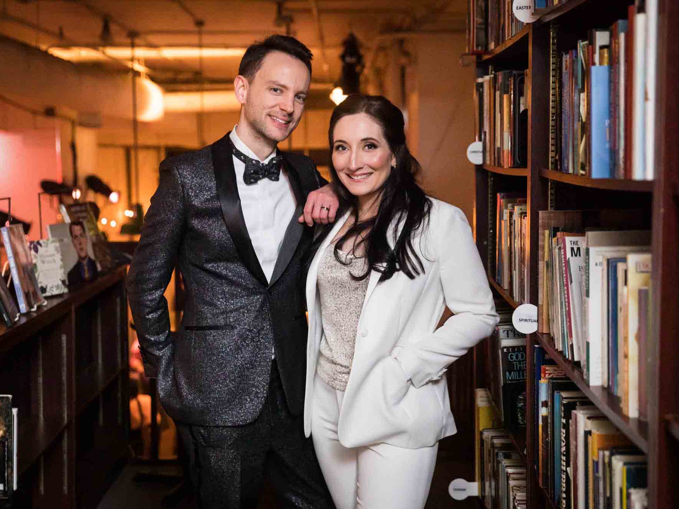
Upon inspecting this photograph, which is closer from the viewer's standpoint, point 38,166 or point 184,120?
point 38,166

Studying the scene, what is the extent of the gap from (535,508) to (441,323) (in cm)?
201

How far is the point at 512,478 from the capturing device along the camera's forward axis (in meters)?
2.60

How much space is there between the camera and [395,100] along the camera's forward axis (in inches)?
282

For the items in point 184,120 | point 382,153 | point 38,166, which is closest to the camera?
point 382,153

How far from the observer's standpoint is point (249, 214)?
226 centimetres

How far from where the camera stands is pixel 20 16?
17.3ft

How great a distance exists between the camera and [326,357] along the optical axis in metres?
2.16

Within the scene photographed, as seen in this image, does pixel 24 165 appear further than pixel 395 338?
Yes

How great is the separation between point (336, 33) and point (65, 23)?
221cm

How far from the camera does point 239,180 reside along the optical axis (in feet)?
7.52

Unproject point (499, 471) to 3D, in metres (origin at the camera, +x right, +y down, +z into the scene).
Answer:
(0.55, 0.75, 2.76)

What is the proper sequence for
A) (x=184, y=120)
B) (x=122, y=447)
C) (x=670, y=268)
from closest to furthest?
(x=670, y=268)
(x=122, y=447)
(x=184, y=120)

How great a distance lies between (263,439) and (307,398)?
0.21 m

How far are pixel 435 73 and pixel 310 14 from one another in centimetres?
132

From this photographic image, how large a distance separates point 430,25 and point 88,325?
4.25m

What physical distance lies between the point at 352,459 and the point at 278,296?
19.2 inches

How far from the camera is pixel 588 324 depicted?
1637 millimetres

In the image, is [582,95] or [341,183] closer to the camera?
[582,95]

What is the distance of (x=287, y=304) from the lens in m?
2.27

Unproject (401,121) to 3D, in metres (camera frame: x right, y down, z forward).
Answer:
(0.17, -0.36, 2.17)

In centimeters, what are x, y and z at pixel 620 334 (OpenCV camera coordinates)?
(52, 15, 148)

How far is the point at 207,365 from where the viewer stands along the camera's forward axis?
223cm
